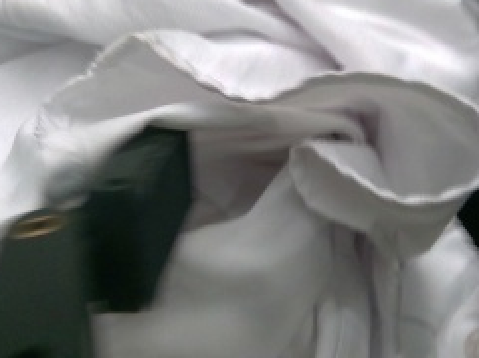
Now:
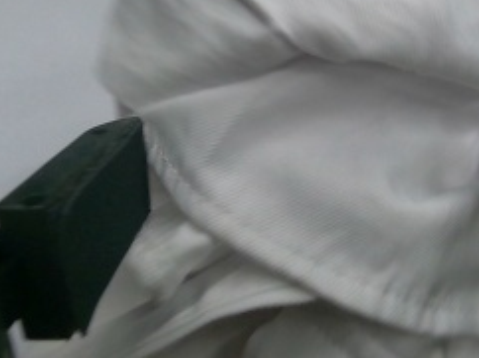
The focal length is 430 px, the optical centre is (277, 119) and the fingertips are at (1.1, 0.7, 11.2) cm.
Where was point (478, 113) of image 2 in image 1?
[307, 98]
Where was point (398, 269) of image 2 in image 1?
[239, 246]
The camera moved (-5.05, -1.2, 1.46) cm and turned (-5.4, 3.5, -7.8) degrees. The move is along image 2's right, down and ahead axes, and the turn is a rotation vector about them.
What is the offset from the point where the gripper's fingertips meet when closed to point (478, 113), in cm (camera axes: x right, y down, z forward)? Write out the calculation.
In image 1: (307, 98)
Lens distortion: small
With the camera's turn undone = (307, 98) rotated by (5.4, -3.5, 7.8) degrees = (286, 60)
Shift in x = 286 - 478 = -192 px
Pixels from centre = 286 - 277 = 9 px
Depth = (focal length * move right - pixels from centre * move ahead) / shift = (430 * (-5.05) - 9 * 1.46) / (-192) = (-2171.5 - 13.14) / (-192) = -2184.64 / (-192) = 11.4 cm
Right of the camera = (x - centre x) * depth / focal length = (478 - 277) * 11.4 / 430 = 5.3 cm
Down from the camera = (y - centre y) * depth / focal length = (113 - 119) * 11.4 / 430 = -0.2 cm
Offset = (right, down, depth) - fingertips = (5.3, -0.2, 11.4) - (1.1, 0.7, 11.2) = (4.2, -0.9, 0.2) cm
Between the fingers? maybe
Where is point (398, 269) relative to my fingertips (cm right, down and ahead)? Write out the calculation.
In image 1: (239, 246)
Lens distortion: small
With the camera's turn undone = (239, 246) rotated by (5.4, -3.5, 7.8) degrees = (200, 196)
Shift in x = 200 - 398 = -198 px
Pixels from centre = 200 - 277 = -77 px
Depth = (focal length * move right - pixels from centre * move ahead) / shift = (430 * (-5.05) - (-77) * 1.46) / (-198) = (-2171.5 - (-112.42)) / (-198) = -2059.08 / (-198) = 10.4 cm
Right of the camera = (x - centre x) * depth / focal length = (398 - 277) * 10.4 / 430 = 2.9 cm
Down from the camera = (y - centre y) * depth / focal length = (269 - 119) * 10.4 / 430 = 3.6 cm
Offset = (right, down, depth) - fingertips = (2.9, 3.6, 10.4) - (1.1, 0.7, 11.2) = (1.8, 2.9, -0.8) cm
Between the fingers? no
